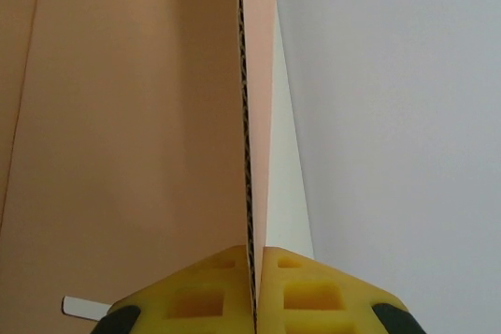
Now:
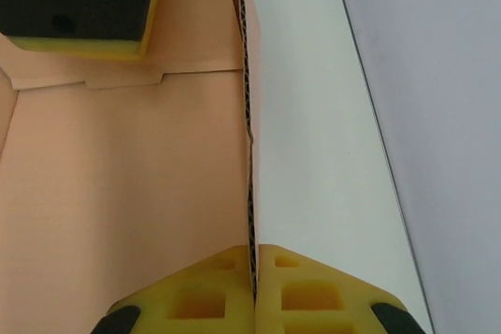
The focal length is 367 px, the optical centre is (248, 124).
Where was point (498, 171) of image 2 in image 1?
[387, 92]
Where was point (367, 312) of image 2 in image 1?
on the gripper
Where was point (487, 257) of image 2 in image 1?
[365, 169]
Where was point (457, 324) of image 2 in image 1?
[332, 225]
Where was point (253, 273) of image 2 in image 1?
on the gripper
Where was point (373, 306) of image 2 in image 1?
on the gripper
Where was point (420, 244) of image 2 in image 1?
[309, 159]
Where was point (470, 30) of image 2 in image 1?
out of view
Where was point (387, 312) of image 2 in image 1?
on the gripper
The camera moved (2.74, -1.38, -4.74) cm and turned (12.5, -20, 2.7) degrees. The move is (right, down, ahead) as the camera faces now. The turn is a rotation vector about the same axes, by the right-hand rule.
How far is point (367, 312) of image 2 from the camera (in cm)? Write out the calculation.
Same point in image 1: it moves with the camera, so can't triangulate
Depth by eye: about 6.1 cm
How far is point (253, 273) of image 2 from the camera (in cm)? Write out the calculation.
Same point in image 1: it moves with the camera, so can't triangulate
Depth by eye: about 7.2 cm
